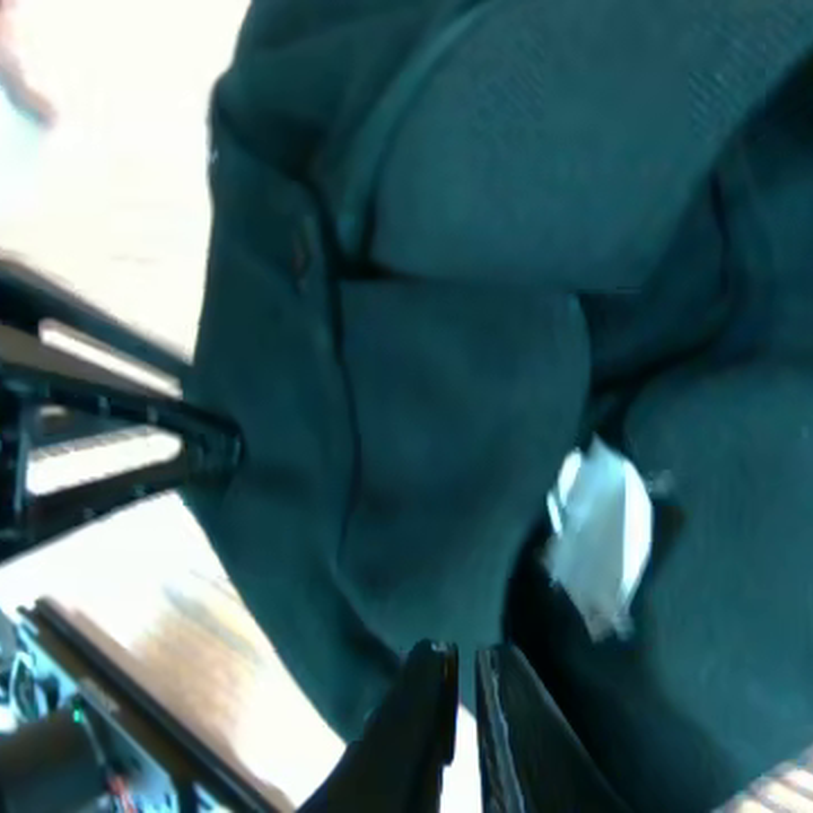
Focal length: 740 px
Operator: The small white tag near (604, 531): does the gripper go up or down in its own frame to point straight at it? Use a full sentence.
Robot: In gripper coordinates, pointing straight at the small white tag near (604, 531) requires the gripper to move down.
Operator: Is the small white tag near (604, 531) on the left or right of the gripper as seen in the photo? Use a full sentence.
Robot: The small white tag near (604, 531) is positioned to the gripper's right.
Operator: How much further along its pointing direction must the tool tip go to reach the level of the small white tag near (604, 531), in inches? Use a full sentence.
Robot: Counting only the direction the gripper points, the small white tag near (604, 531) is ahead of the jaw tips by 3.4 inches.
